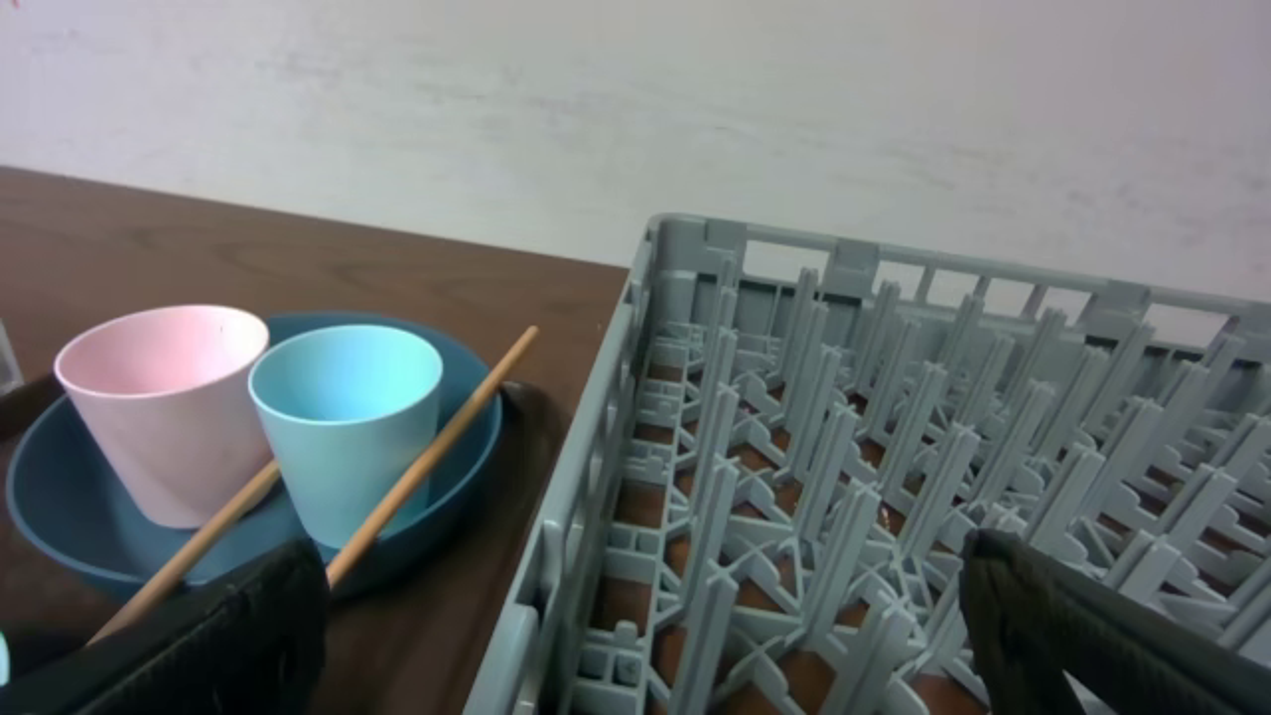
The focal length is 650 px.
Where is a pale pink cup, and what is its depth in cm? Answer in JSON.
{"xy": [151, 370], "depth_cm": 28.9}
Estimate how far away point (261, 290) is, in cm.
50.5
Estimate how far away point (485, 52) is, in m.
0.542
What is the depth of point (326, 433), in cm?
23.9
